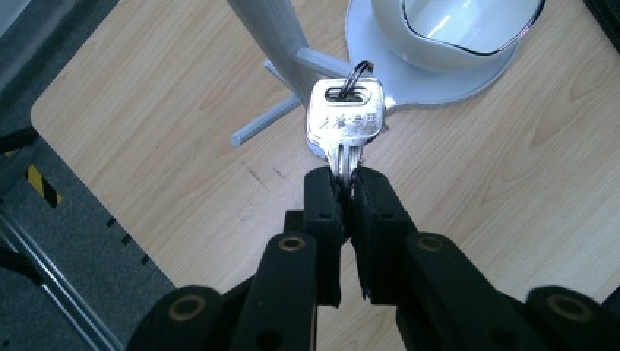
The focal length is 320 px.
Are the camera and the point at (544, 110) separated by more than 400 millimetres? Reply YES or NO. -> NO
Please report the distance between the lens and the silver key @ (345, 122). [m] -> about 0.10 metres
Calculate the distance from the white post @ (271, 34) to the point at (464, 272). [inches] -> about 4 inches
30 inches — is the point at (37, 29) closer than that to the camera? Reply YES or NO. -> NO
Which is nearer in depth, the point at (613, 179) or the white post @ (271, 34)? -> the white post @ (271, 34)
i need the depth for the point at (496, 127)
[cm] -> about 30 centimetres
